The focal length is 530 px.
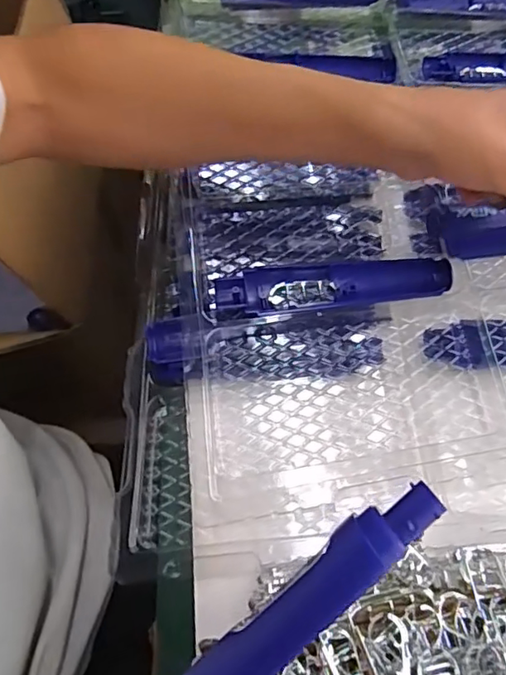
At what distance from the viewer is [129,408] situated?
0.397m

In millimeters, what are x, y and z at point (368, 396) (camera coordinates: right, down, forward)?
(86, 40, 378)

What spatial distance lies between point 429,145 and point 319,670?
30.0 cm

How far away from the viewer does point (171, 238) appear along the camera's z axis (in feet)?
1.528

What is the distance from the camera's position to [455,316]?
39.5 centimetres

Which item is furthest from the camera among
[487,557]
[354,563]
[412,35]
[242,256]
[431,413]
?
[412,35]

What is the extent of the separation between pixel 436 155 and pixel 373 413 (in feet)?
0.594

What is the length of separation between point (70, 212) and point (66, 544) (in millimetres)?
318

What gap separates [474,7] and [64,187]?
1.535 ft

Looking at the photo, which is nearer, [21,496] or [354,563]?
[354,563]

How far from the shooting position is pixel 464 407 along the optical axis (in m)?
0.374

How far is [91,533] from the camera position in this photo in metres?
0.509

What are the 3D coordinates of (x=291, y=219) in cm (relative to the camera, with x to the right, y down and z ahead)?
(3.4, -9.8, 42.4)

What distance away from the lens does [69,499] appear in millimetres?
513

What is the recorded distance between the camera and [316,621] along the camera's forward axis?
19.6 cm

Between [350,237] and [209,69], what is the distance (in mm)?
170

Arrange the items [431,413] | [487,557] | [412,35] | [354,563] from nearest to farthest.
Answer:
[354,563], [487,557], [431,413], [412,35]

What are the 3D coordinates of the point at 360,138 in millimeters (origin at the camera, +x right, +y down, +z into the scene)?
(67, -123, 308)

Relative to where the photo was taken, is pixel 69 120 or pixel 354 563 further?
pixel 69 120

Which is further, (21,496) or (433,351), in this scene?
(21,496)

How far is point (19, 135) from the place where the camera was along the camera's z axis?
35.2 cm

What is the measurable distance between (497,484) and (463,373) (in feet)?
0.261

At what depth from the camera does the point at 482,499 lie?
0.358 meters
